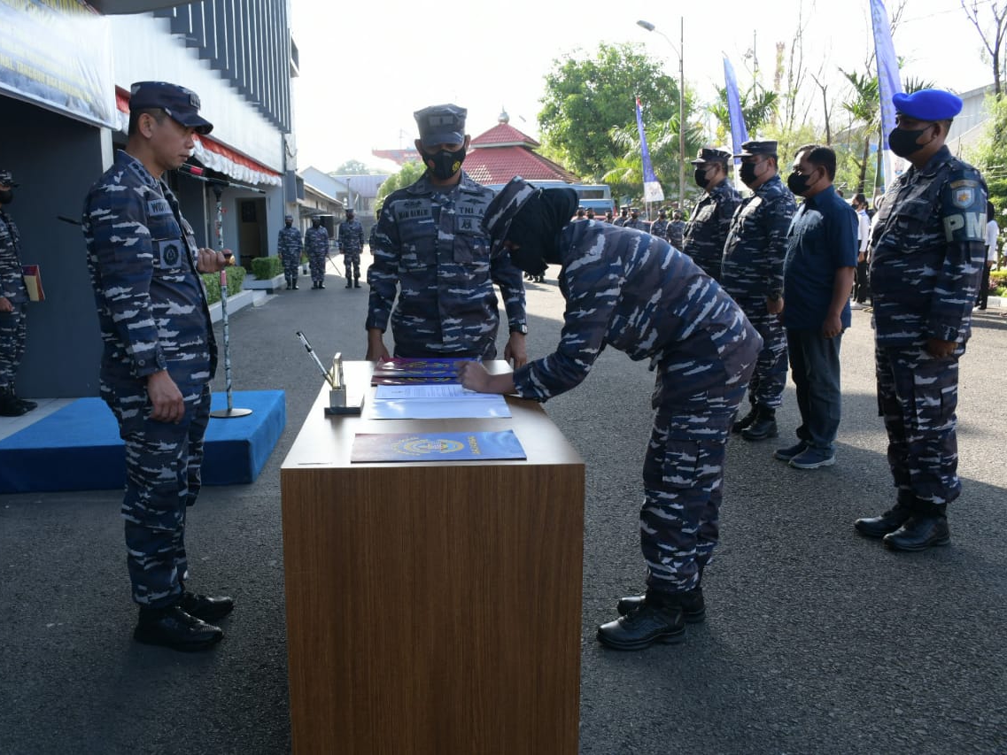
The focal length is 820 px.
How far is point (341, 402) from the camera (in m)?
2.564
